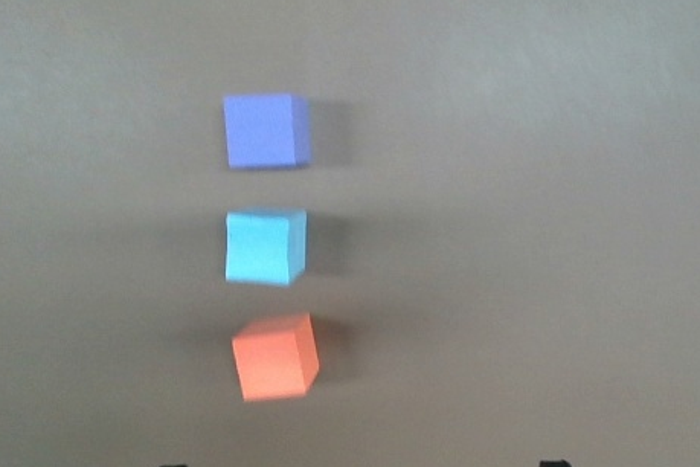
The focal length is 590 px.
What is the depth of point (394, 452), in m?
0.635
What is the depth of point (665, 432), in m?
0.604
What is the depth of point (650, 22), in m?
0.521
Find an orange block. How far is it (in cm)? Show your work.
Pixel: (276, 362)
Endpoints: (237, 364), (315, 352)
Size in pixels = √((315 − 237)² + (364 − 352)²) = 79 px
True size ≈ 7.7 cm
Depth = focal length × true size ÷ size in pixels = 590 × 7.7 ÷ 79 = 57.5 cm
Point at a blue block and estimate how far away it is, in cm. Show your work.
Pixel: (267, 125)
Endpoints: (266, 96), (269, 167)
Size in pixels = √((269 − 266)² + (167 − 96)²) = 71 px
True size ≈ 6.1 cm
Depth = focal length × true size ÷ size in pixels = 590 × 6.1 ÷ 71 = 50.7 cm
